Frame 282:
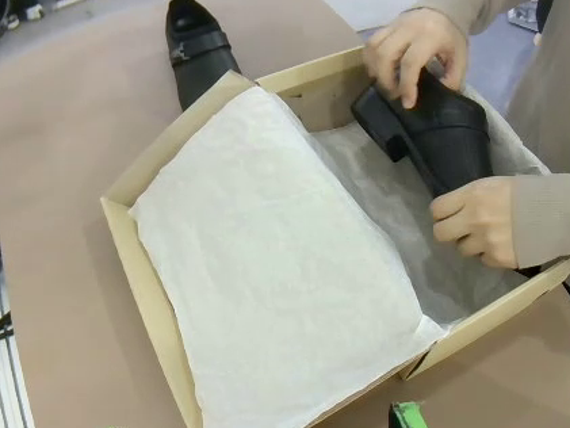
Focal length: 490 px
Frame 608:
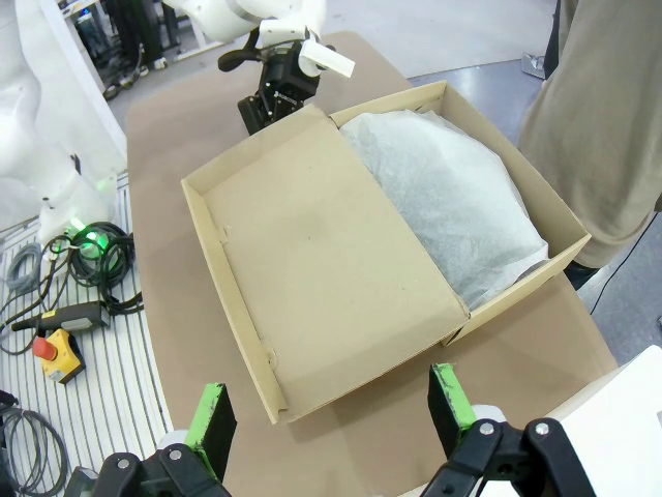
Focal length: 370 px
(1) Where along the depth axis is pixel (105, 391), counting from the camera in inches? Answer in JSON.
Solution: {"answer_in": 22.8}
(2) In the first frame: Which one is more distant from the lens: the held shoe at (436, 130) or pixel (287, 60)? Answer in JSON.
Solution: {"answer": "pixel (287, 60)"}
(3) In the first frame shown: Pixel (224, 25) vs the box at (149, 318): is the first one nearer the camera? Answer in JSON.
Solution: {"answer": false}
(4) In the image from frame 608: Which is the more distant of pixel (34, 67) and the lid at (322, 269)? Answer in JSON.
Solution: {"answer": "pixel (34, 67)"}
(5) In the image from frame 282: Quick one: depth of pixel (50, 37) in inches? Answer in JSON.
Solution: {"answer_in": 94.9}
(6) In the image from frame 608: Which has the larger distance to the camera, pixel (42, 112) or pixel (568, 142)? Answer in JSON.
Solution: {"answer": "pixel (42, 112)"}
